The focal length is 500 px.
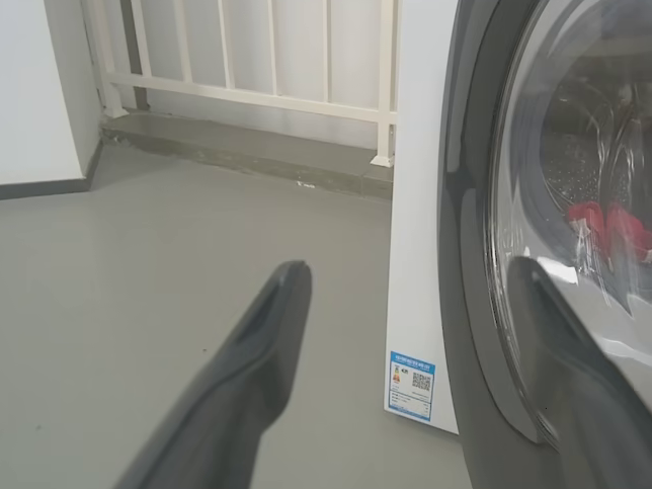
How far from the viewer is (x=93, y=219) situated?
4.398 feet

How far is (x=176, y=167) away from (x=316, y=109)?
520mm

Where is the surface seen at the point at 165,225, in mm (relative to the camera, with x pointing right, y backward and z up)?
(-391, -1288, 50)

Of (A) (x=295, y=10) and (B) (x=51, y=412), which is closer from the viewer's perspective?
(B) (x=51, y=412)

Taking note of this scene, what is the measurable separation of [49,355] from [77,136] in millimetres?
813

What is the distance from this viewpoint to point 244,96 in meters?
1.435

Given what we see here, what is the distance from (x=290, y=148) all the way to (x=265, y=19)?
0.369 metres

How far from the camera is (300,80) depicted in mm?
1377

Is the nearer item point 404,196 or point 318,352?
point 404,196

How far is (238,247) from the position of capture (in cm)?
117.9

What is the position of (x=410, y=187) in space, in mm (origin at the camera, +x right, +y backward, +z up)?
(97, -557, 64)

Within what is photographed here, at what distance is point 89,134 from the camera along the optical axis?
156.1 centimetres

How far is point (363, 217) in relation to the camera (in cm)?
126.8

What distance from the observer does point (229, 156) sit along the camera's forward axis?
1.514 meters

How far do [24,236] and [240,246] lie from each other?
1.750 feet

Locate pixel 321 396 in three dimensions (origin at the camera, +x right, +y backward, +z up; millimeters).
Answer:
(-4, -779, -229)

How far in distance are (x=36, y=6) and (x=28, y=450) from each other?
1101mm

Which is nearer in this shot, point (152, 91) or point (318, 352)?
point (318, 352)

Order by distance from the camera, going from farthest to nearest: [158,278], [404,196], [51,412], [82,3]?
[82,3] → [158,278] → [51,412] → [404,196]

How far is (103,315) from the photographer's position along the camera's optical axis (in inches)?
38.90

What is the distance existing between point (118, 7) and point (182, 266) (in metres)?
0.924

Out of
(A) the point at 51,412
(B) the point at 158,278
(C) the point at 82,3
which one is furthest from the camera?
(C) the point at 82,3

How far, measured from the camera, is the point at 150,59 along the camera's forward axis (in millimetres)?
1565
